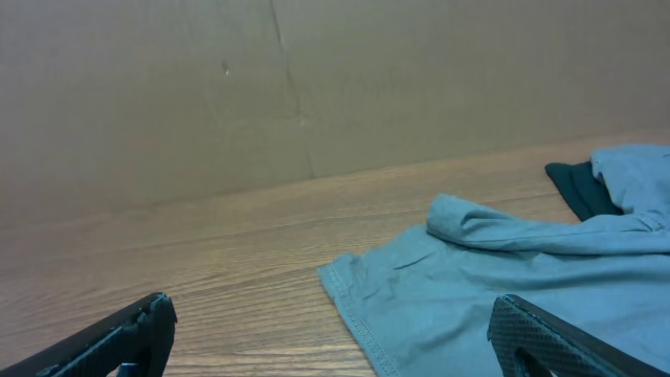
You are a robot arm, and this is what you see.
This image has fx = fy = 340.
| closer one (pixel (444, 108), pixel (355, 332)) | Pixel (355, 332). |
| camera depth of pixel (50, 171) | 670 mm. |
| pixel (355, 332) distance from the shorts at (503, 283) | 149 mm. |
